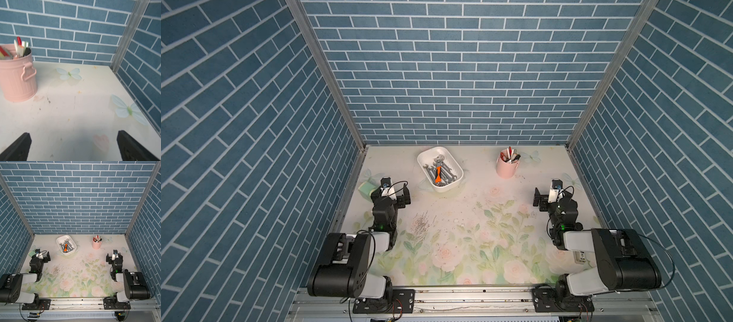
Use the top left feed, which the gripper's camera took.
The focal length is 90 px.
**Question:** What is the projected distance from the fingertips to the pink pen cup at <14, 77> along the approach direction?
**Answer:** Roughly 12.7 centimetres

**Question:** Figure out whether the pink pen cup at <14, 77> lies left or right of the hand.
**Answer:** Left

